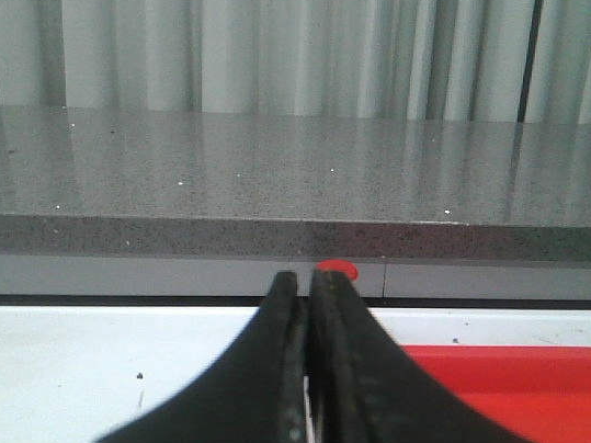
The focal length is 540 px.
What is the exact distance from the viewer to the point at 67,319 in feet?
1.75

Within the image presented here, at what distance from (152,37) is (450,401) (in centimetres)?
113.6

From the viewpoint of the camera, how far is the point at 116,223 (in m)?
0.53

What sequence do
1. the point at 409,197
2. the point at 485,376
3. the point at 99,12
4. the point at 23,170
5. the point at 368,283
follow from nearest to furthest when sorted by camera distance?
the point at 485,376, the point at 368,283, the point at 409,197, the point at 23,170, the point at 99,12

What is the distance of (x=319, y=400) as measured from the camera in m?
0.10

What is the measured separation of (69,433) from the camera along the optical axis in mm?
391

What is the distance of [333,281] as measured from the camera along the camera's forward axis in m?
0.12

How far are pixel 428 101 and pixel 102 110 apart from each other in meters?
0.69

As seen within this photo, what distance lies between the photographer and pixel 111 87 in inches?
44.82

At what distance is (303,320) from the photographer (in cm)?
11.1

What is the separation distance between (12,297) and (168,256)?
16.5 cm

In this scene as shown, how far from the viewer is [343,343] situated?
0.09 meters

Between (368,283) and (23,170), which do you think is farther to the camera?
(23,170)

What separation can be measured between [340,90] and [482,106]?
1.044ft

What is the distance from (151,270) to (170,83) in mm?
685

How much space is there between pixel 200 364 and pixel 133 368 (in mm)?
54

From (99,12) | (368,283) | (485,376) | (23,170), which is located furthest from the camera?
(99,12)

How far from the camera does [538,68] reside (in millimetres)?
1112

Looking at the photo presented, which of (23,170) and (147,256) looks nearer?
(147,256)

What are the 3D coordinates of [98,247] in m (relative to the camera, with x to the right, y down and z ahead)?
(-0.192, 0.025, 0.537)

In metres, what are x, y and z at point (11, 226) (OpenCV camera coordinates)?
(-0.271, 0.004, 0.530)

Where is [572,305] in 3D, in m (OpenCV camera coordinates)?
(0.297, 0.089, 0.576)

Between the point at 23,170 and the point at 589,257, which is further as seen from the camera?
the point at 23,170
